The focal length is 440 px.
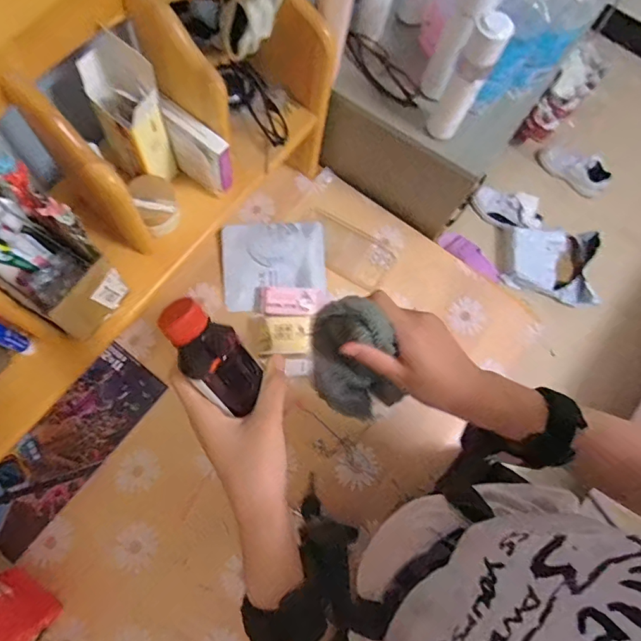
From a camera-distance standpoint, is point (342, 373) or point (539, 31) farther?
point (539, 31)

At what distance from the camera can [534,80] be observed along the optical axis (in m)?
0.626

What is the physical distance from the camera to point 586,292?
4.765 ft

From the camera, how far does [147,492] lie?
556 mm

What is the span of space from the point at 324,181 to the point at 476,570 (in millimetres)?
596

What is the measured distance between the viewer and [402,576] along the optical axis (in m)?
0.386

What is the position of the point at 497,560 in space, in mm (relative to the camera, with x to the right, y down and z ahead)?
(113, 157, 298)

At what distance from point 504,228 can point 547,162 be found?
321mm

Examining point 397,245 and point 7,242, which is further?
point 397,245

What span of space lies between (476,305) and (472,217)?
94.6 centimetres

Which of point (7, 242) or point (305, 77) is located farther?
point (305, 77)

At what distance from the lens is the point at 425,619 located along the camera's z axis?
30.9cm

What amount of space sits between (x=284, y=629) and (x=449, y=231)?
1406 millimetres

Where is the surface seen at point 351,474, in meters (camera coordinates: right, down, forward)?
(0.039, 0.211, 0.604)

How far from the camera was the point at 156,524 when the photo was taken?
0.548 metres

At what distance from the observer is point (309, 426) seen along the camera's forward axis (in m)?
0.608

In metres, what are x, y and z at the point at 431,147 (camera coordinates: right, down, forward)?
(0.141, -0.225, 0.608)

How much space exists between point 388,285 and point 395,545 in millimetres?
380

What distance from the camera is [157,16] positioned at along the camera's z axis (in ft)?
1.352

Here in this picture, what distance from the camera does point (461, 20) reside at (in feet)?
1.744

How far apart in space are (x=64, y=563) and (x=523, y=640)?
1.714 ft

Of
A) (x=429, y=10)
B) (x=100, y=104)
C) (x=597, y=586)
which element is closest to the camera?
(x=597, y=586)

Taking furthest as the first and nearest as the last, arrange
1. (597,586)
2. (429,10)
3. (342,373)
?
(429,10)
(342,373)
(597,586)
